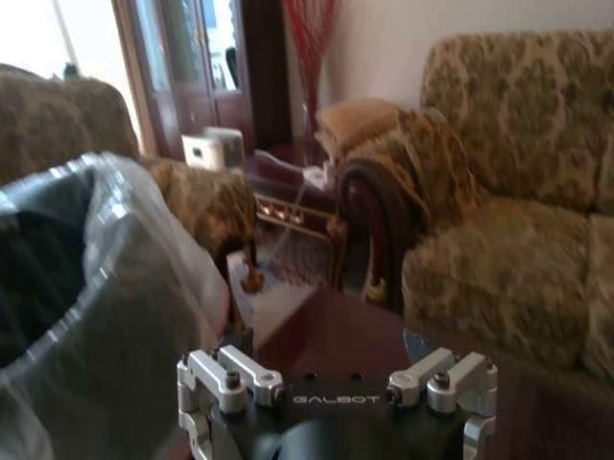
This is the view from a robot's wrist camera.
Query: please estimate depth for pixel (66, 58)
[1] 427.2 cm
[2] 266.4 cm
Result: 2
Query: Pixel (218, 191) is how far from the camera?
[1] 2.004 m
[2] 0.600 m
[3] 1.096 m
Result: 3
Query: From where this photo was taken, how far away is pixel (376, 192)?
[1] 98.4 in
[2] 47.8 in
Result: 2
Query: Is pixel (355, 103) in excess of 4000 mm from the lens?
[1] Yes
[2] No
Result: 2
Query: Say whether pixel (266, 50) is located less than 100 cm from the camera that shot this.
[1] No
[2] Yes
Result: 1
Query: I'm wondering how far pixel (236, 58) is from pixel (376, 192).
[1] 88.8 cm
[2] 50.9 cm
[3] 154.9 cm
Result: 3
